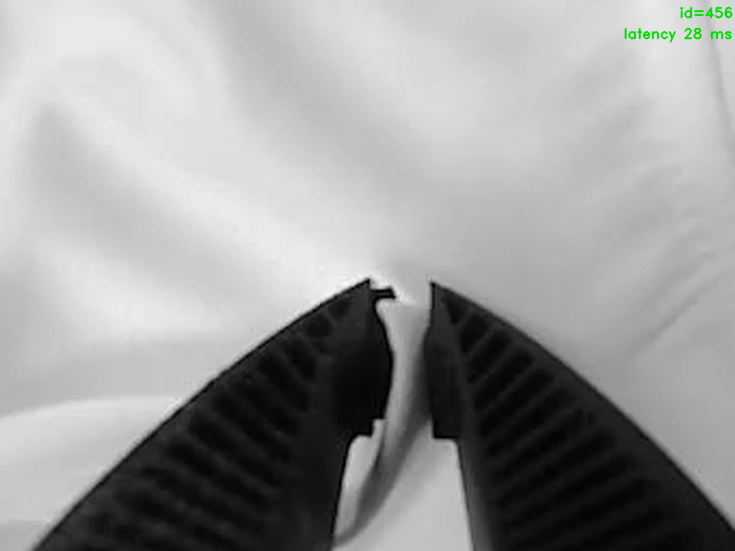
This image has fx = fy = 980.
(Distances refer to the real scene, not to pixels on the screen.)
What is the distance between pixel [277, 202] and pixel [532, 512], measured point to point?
0.073 m
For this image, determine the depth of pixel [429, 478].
0.156 m
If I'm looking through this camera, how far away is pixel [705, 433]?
0.153 m
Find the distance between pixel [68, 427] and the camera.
0.161 m
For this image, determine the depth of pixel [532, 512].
0.096 m
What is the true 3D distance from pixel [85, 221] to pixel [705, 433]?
0.103 m
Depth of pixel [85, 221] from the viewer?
0.159 m
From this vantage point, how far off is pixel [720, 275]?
0.148 m
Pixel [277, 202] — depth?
0.153 m
